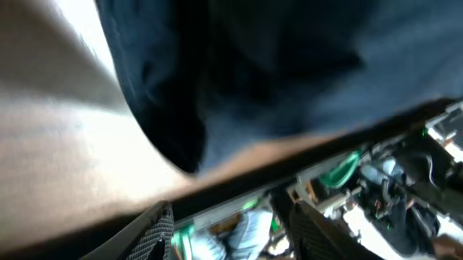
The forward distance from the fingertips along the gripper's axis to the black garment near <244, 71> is 0.04 metres.
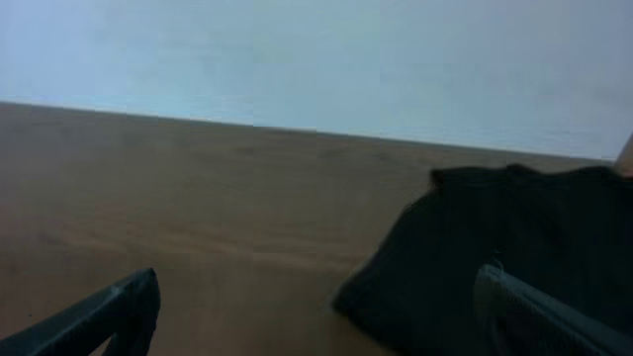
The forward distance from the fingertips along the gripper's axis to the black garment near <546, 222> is 0.26 metres.
